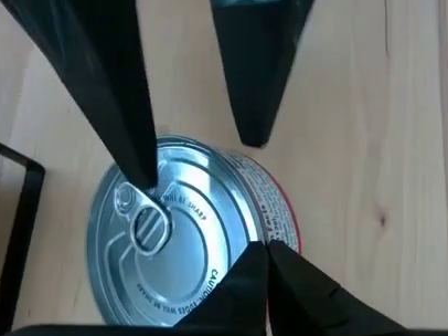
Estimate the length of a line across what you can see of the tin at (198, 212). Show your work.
Actual span ≈ 7.7 cm
Edge pixels: (88, 276), (267, 172)
Span in pixels = √((267 - 88)² + (276 - 172)²) = 207 px
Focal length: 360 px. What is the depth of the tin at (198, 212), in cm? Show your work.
Depth = focal length × actual span / span in pixels = 360 × 7.7 / 207 = 13.4 cm
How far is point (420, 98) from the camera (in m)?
0.182
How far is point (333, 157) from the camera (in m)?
0.179
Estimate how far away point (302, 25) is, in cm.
12.2
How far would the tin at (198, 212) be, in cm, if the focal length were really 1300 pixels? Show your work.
Depth = focal length × actual span / span in pixels = 1300 × 7.7 / 207 = 48.4 cm
